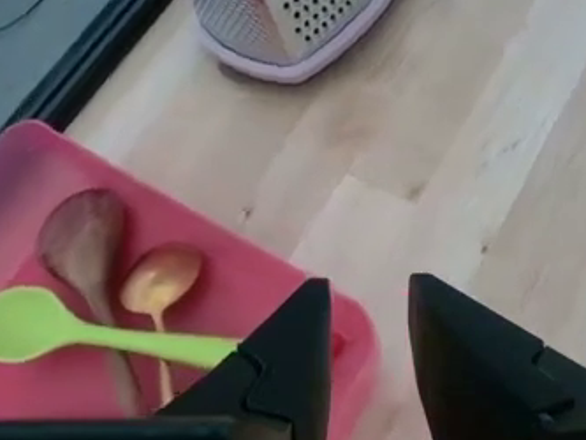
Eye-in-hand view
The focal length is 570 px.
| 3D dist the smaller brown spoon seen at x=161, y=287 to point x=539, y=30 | 28.0 cm |
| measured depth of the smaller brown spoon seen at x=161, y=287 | 32.9 cm |
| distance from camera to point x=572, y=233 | 29.5 cm |
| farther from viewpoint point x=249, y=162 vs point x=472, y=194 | point x=249, y=162 |
